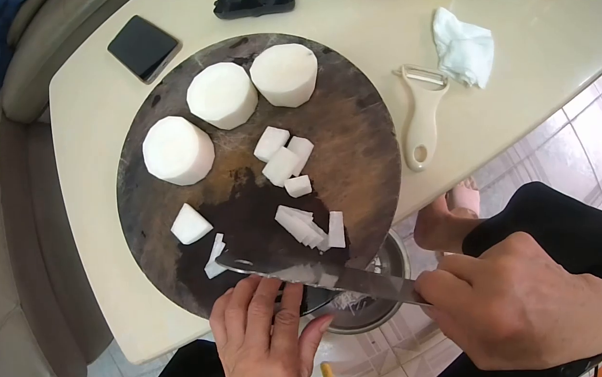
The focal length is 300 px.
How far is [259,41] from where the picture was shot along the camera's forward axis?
30.1 cm

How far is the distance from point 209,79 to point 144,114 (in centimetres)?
11.6

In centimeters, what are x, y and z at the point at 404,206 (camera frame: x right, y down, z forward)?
(10.6, 1.8, 28.9)

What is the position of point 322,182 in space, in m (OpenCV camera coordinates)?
(0.019, -0.006, 0.267)

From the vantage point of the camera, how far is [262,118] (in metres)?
0.29

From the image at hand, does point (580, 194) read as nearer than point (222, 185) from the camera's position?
No

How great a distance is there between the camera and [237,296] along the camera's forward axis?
0.23 m

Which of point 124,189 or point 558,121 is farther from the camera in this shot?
point 558,121

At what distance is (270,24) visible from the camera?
1.163ft

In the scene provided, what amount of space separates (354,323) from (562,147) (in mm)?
859

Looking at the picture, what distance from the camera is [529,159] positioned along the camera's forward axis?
2.278 feet

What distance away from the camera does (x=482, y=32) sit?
0.956 ft

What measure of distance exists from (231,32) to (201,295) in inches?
13.23

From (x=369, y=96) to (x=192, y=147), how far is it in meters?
0.17

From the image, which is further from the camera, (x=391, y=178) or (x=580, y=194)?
(x=580, y=194)

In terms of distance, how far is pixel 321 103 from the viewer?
279 mm

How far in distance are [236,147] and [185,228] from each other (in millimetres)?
93

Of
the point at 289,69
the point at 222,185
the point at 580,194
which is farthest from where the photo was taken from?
the point at 580,194

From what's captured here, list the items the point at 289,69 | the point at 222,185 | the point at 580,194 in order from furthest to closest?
1. the point at 580,194
2. the point at 222,185
3. the point at 289,69

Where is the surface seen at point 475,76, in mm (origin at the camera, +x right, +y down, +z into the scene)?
(196, -133, 278)

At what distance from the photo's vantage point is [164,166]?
0.25 metres

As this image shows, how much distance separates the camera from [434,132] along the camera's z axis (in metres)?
0.28

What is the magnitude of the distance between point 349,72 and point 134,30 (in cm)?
38.1
